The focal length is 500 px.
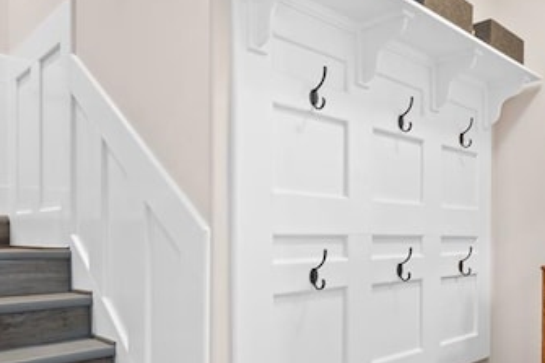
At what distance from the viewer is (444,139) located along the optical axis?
8.11 ft

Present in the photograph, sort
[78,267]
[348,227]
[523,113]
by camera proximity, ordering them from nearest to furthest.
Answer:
[348,227], [78,267], [523,113]

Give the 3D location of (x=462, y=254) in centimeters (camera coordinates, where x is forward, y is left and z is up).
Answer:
(252, -100, -38)

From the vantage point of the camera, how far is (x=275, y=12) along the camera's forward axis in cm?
178

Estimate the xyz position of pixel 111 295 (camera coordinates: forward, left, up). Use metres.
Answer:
(2.03, 0.62, -0.46)

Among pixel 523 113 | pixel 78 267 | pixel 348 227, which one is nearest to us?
pixel 348 227

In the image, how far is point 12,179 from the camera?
2991mm

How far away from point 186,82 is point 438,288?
4.94 feet

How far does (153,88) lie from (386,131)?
95 cm

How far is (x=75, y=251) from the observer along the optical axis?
2322 millimetres

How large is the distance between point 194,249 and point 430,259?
1251mm

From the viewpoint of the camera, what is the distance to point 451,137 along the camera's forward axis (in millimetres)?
2515

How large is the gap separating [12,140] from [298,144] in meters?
1.91

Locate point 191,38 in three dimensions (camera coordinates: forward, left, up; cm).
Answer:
(171, 25, 44)

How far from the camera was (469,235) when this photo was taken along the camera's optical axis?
8.39 ft

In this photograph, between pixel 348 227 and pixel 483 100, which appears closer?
pixel 348 227

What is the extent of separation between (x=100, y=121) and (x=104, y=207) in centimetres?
34

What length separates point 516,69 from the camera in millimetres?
2481

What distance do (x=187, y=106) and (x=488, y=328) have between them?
206cm

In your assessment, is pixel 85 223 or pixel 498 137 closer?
pixel 85 223

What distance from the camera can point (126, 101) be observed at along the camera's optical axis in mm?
2017

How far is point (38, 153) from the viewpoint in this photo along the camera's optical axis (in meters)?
2.69
